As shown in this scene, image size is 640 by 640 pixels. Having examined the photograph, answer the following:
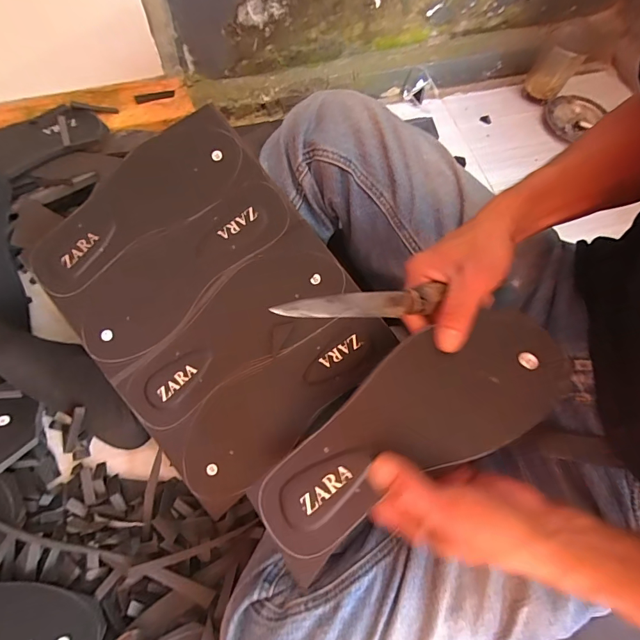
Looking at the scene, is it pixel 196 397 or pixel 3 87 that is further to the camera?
pixel 3 87

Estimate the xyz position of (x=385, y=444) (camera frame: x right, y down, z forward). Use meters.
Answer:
(0.050, 0.095, 0.298)

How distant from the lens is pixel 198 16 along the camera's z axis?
54.7cm

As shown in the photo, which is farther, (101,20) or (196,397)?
(101,20)

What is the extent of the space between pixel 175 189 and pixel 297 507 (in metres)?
0.33

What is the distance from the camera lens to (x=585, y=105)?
0.69 metres

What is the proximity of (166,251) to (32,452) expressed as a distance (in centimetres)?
25.5

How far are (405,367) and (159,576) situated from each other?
30.0cm

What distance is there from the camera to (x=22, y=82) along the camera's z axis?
0.54 m

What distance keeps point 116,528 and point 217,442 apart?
12.6 cm

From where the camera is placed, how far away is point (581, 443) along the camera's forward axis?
12.42 inches

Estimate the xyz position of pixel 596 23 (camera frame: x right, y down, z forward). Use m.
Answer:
(0.532, -0.570, 0.749)

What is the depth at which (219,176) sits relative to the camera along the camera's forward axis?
416 mm

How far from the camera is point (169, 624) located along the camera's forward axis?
353 millimetres

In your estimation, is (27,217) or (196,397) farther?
(27,217)

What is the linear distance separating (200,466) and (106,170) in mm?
421

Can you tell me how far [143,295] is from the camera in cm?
41.0

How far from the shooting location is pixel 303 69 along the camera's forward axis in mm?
633

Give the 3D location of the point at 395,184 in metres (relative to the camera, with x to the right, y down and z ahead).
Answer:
(0.077, -0.137, 0.394)

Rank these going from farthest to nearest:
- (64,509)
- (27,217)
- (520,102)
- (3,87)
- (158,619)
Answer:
1. (520,102)
2. (3,87)
3. (27,217)
4. (64,509)
5. (158,619)

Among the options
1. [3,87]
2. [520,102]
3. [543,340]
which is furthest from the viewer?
[520,102]

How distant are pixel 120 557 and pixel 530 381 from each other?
388 millimetres

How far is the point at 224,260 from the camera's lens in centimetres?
40.7
